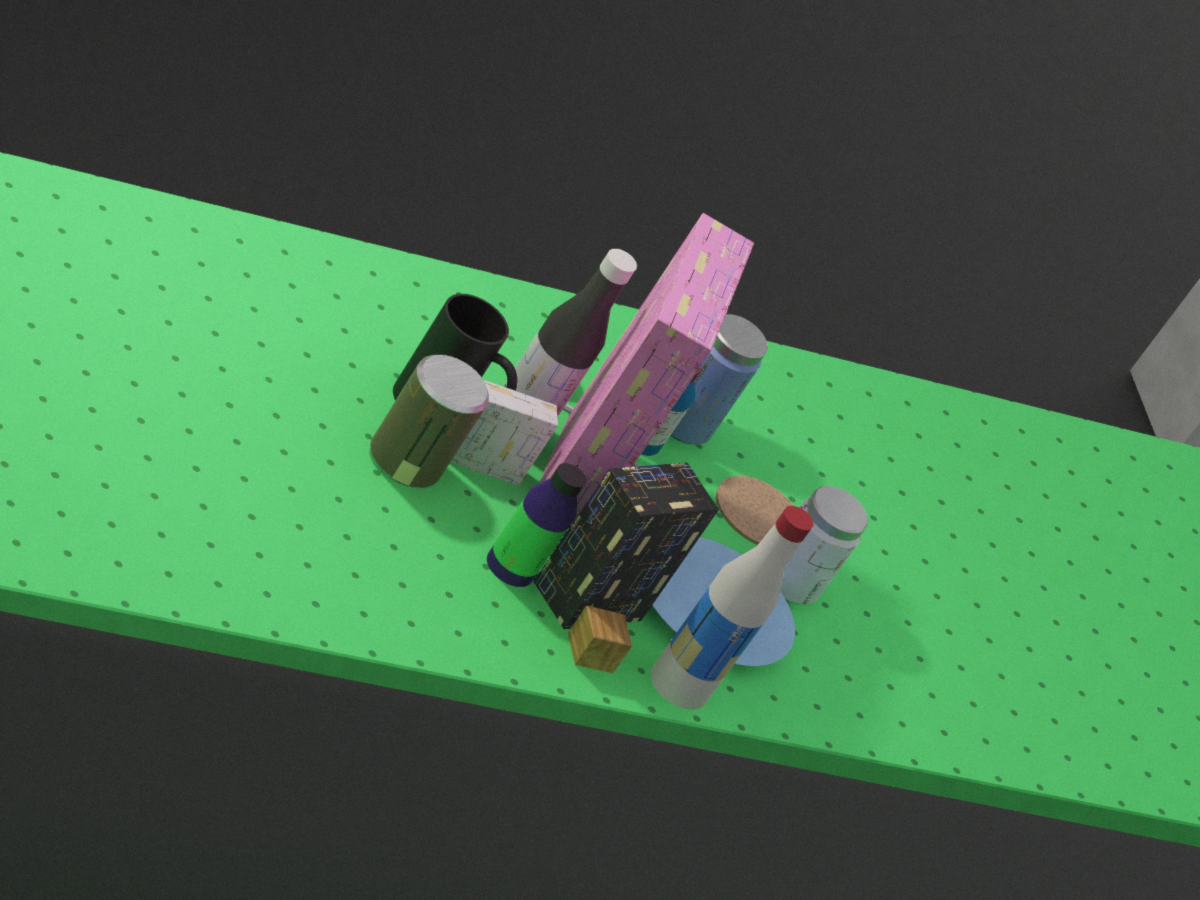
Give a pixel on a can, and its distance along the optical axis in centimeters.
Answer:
(429, 421), 418.3 centimeters

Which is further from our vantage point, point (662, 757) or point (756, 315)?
point (756, 315)

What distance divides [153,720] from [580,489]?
2.625 ft

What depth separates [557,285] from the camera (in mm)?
5671

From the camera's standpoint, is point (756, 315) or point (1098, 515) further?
point (756, 315)

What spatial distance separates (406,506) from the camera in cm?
421.5

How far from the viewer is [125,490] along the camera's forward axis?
4.042 meters

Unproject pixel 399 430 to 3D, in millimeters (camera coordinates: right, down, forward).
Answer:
(-185, -18, 4204)

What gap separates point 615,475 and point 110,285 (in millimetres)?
514

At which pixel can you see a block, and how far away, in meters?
(599, 639), 4.148 meters

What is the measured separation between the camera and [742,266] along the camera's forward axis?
13.893 feet

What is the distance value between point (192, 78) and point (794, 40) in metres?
1.085

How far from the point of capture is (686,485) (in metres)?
4.171

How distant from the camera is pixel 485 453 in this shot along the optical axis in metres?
4.287

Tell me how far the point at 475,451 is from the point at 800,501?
395 mm

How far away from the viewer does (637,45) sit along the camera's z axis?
6.159 meters

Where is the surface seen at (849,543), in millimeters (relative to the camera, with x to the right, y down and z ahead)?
(238, 89, 4346)

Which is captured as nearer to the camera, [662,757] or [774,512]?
[774,512]

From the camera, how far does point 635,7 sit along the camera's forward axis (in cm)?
622.6
